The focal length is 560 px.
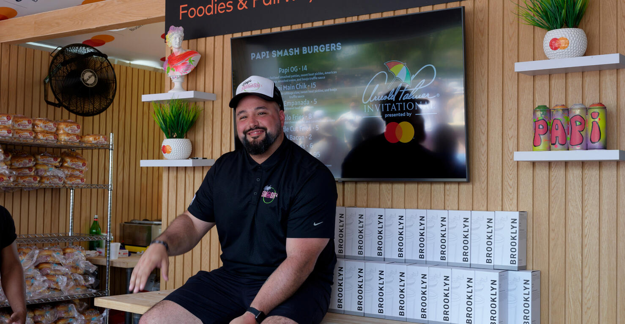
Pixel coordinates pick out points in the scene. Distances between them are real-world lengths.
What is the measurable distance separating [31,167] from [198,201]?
233 cm

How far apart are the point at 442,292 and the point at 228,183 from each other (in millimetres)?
1076

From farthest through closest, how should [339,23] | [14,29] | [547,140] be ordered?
[14,29] → [339,23] → [547,140]

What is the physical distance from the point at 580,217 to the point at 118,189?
450cm

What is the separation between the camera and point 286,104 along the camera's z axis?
10.2ft

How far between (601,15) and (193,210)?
2.00 metres

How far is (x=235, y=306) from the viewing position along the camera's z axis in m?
2.36

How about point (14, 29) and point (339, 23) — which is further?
point (14, 29)

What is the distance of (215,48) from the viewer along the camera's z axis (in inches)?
136

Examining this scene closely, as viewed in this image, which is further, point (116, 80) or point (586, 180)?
point (116, 80)

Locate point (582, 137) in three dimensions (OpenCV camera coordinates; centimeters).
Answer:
(110, -10, 230)

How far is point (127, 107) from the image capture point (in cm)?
573

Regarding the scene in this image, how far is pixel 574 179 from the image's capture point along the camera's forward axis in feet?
8.04

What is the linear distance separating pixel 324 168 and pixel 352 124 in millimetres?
547

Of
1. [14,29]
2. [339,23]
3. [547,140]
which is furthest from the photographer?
[14,29]

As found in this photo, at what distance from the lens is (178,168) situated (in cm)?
357

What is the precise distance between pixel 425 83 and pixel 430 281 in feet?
3.04

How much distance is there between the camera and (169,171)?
11.8 feet

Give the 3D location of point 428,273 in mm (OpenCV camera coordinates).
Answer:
(528, 505, 2559)

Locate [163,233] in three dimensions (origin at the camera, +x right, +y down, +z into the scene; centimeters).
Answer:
(-64, 31, 243)

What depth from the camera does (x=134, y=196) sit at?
19.2 ft

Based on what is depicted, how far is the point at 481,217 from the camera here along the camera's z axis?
8.34 ft

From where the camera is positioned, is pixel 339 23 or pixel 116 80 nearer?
pixel 339 23
